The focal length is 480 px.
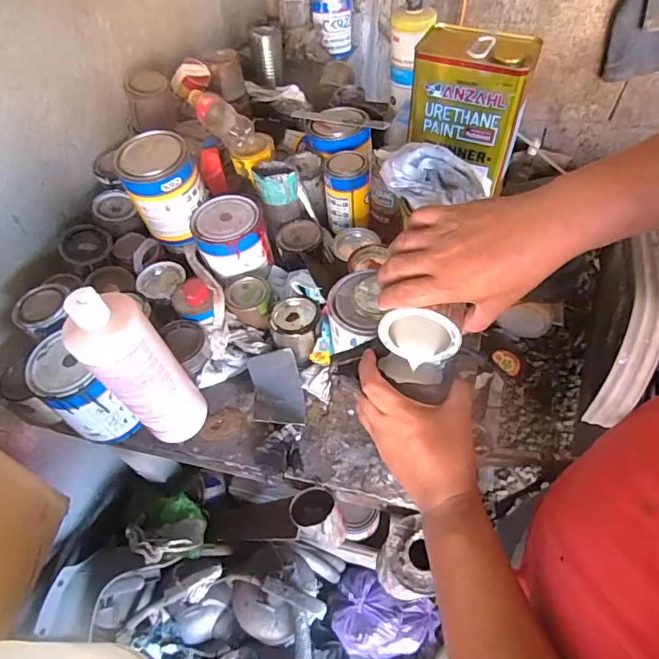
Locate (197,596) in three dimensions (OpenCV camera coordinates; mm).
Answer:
(-238, 479, 862)

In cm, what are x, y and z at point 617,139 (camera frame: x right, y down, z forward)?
(104.6, -69.1, 174.4)

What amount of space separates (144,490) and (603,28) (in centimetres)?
182.6

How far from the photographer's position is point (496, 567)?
0.360m

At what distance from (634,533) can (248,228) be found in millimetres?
560

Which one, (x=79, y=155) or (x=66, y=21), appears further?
(x=79, y=155)

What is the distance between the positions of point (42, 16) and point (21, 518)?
63.7 centimetres

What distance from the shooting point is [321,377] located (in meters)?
0.652

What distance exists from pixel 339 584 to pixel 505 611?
2.780 feet

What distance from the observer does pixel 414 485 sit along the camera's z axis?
16.71 inches

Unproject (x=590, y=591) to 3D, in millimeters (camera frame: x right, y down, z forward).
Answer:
(167, 167, 307)

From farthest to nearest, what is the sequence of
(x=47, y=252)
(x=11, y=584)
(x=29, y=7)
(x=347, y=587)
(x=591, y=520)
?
(x=347, y=587) → (x=47, y=252) → (x=29, y=7) → (x=11, y=584) → (x=591, y=520)

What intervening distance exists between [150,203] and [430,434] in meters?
0.501

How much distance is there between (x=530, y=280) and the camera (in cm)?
38.2

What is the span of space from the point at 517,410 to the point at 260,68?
1.234m

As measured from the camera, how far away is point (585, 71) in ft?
5.170

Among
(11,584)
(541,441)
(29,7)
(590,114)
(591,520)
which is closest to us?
(591,520)

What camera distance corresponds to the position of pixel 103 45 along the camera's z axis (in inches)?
30.04

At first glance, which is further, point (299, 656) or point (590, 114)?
point (590, 114)

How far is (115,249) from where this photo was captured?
2.415 ft

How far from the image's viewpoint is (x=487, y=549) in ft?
1.213

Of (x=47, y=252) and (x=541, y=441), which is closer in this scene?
(x=47, y=252)

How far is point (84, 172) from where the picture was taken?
787mm
